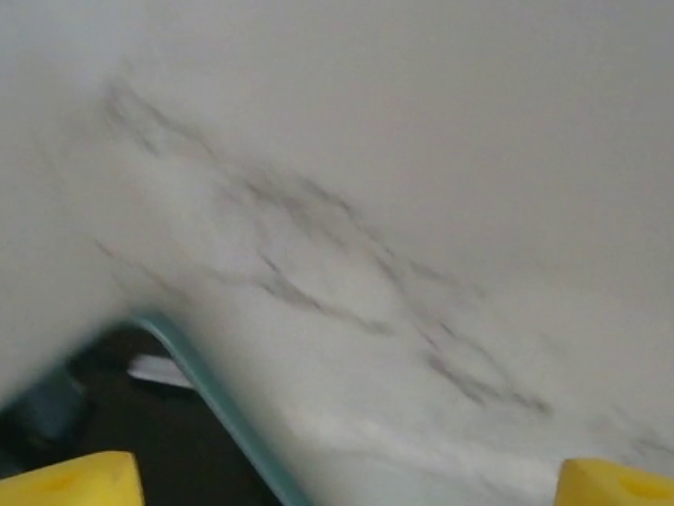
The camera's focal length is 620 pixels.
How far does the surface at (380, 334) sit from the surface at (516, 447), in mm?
40
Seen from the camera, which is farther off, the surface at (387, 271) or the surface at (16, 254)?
surface at (16, 254)
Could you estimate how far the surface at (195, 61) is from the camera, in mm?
138
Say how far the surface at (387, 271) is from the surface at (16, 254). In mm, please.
97
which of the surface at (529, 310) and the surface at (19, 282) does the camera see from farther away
surface at (19, 282)
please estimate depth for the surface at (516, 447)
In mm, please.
140
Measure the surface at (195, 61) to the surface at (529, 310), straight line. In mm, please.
92
